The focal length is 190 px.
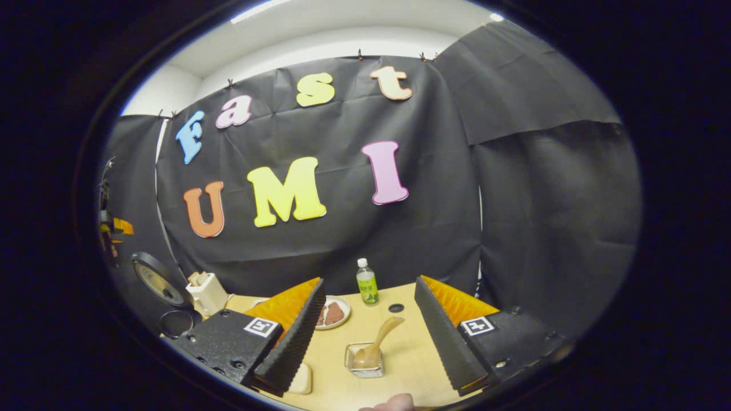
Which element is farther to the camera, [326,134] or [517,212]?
[326,134]

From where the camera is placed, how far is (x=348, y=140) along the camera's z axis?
2.574 feet

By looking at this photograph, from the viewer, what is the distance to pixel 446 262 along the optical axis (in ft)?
2.77

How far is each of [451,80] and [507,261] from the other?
112.9 centimetres

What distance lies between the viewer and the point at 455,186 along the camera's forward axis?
808 millimetres

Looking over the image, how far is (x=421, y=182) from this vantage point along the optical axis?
2.679 ft

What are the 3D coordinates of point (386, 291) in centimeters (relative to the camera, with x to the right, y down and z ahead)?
(7.6, 36.7, 64.7)

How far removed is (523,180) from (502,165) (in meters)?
0.13

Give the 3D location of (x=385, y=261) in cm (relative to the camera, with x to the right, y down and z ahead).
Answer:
(8.3, 27.9, 82.3)

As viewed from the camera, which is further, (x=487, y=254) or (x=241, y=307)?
(x=487, y=254)

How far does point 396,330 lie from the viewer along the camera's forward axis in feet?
1.39

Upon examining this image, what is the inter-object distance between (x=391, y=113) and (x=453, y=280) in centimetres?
104.7

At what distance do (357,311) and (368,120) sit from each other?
3.007ft

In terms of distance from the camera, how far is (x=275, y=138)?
0.74 m

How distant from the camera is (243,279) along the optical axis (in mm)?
726

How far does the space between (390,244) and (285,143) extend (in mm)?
731

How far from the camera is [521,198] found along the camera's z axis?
0.54 metres

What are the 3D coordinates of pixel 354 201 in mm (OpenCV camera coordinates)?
(-54, -36, 787)

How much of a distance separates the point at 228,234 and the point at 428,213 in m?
0.99

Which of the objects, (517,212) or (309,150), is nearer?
(517,212)

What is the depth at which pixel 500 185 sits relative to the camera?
647mm
